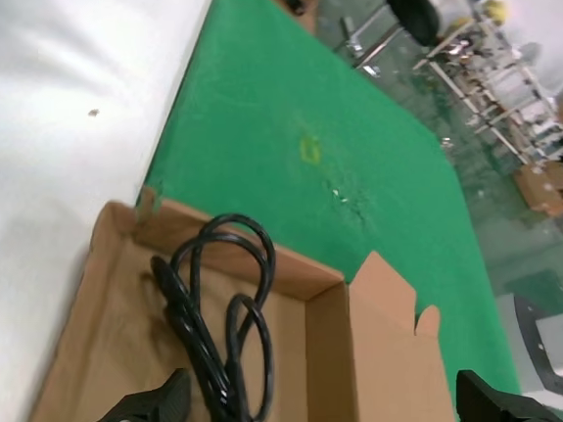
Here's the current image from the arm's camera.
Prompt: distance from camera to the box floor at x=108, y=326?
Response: 25 centimeters

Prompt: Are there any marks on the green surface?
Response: Yes, it has a faint yellowish patch and some small dark scuffs.

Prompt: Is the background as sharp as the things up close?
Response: No, the background looks blurrier than the nearby things.

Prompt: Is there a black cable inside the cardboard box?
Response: Yes, a bundled black cable is lying in the box.

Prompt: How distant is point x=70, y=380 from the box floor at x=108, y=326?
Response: 5 centimeters

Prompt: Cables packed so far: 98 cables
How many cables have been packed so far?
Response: 98 cables

